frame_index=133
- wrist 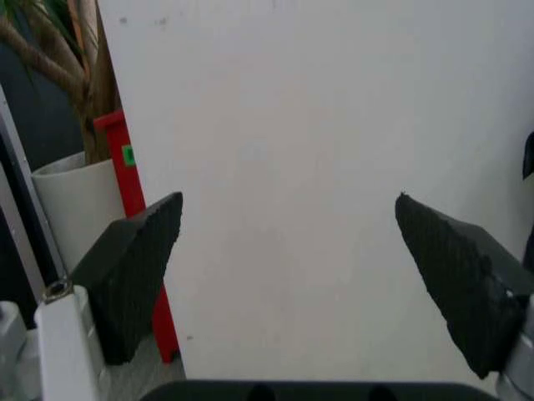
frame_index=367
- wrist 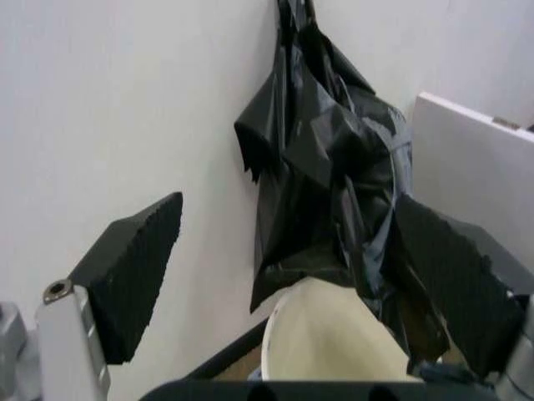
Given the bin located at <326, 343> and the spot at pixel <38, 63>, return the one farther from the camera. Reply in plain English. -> Measured from the camera, the farther of the bin located at <326, 343> and the spot at pixel <38, 63> is the bin located at <326, 343>.
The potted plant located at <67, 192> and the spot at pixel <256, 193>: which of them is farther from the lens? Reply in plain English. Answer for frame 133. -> Of the potted plant located at <67, 192> and the spot at pixel <256, 193>, the one sitting further away is the potted plant located at <67, 192>.
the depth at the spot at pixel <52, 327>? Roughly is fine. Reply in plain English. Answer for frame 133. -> The depth of the spot at pixel <52, 327> is 63 mm.
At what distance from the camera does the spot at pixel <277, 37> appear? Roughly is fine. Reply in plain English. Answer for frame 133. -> The estimated depth of the spot at pixel <277, 37> from the camera is 440 mm.
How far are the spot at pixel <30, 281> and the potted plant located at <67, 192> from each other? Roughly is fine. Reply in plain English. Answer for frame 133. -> The real-world distance between the spot at pixel <30, 281> and the potted plant located at <67, 192> is approximately 205 mm.
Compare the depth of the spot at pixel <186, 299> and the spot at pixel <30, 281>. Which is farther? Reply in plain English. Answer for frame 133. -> Of the spot at pixel <186, 299> and the spot at pixel <30, 281>, the one with the larger depth is the spot at pixel <30, 281>.
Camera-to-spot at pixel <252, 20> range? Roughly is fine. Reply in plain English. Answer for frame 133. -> Looking through the camera, the spot at pixel <252, 20> is about 439 mm away.
